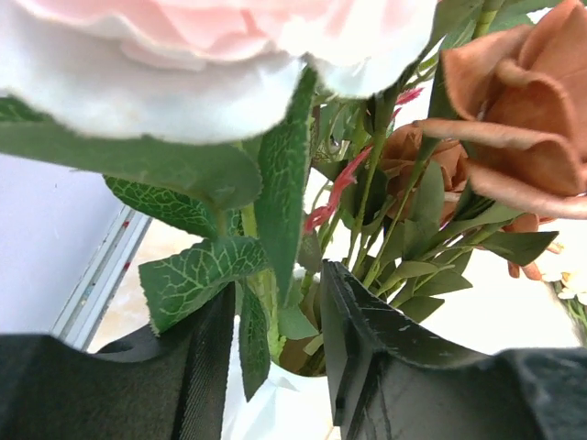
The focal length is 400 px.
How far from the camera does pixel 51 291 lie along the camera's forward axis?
1.369ft

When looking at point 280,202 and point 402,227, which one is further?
point 402,227

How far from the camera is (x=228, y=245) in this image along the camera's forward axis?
0.095 metres

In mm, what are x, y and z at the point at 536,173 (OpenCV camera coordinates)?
(46, -9, 76)

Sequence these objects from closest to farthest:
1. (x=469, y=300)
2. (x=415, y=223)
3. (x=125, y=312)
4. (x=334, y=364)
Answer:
(x=334, y=364), (x=415, y=223), (x=125, y=312), (x=469, y=300)

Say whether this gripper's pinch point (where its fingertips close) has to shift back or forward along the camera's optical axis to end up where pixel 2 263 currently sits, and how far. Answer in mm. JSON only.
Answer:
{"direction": "forward", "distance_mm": 175}

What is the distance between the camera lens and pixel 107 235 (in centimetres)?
51.7

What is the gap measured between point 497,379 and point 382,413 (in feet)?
0.103

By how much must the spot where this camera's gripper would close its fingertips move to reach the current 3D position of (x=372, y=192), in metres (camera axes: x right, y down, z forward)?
(0.034, -0.030, 0.003)

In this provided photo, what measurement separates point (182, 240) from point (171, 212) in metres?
0.440

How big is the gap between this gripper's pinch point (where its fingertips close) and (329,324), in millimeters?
33

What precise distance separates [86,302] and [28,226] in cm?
13.4

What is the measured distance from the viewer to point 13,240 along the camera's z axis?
1.089 ft

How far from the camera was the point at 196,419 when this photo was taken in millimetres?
76

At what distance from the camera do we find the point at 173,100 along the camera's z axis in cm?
5.4

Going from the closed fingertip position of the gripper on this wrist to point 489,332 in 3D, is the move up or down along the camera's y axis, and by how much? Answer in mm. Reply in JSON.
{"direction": "down", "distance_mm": 133}

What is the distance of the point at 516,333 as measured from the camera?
1.817 ft

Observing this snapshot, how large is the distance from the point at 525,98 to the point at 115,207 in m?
0.541

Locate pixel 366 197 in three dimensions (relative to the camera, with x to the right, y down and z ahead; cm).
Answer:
(2.8, -0.9, 15.1)

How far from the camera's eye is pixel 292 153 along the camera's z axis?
0.077 metres

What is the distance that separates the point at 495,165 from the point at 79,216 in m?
0.467

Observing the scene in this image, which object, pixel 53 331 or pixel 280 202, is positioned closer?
pixel 280 202

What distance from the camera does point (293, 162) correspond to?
0.255 ft

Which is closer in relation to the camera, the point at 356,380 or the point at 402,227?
the point at 356,380

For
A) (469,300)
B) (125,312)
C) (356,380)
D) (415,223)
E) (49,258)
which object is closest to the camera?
(356,380)

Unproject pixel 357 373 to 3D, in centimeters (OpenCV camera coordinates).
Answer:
(1.3, 3.1, 8.0)

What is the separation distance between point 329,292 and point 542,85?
0.252 ft
